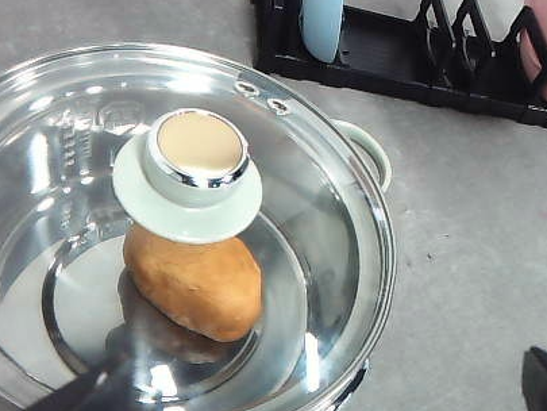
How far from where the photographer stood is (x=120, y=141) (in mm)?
408

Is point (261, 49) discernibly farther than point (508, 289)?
Yes

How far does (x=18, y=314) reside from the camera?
37.8 centimetres

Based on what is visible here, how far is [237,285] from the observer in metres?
0.358

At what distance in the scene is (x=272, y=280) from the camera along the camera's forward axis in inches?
17.12

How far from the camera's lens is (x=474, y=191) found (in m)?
0.610

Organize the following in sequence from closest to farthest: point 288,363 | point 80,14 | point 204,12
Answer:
point 288,363
point 80,14
point 204,12

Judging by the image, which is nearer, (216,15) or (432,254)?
(432,254)

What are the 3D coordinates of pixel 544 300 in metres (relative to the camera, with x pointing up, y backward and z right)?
(-0.089, -0.549, 0.252)

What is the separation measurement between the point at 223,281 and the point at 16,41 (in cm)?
34.1

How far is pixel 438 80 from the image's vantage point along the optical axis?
0.659 metres

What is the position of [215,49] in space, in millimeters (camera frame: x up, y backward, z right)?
(157, -631, -58)

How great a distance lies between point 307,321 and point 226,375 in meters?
0.066

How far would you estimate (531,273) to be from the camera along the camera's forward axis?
0.564 m

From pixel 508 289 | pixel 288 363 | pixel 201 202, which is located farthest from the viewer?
pixel 508 289

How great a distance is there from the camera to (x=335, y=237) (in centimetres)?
39.9

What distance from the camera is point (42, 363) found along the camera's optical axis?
1.210 ft

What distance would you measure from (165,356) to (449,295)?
0.843 ft

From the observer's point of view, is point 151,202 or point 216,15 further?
point 216,15

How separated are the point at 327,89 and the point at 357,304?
348 millimetres

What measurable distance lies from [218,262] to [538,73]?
0.498 meters

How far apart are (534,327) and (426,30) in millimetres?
361

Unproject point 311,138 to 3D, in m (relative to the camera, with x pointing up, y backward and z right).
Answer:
(0.044, -0.399, 0.025)
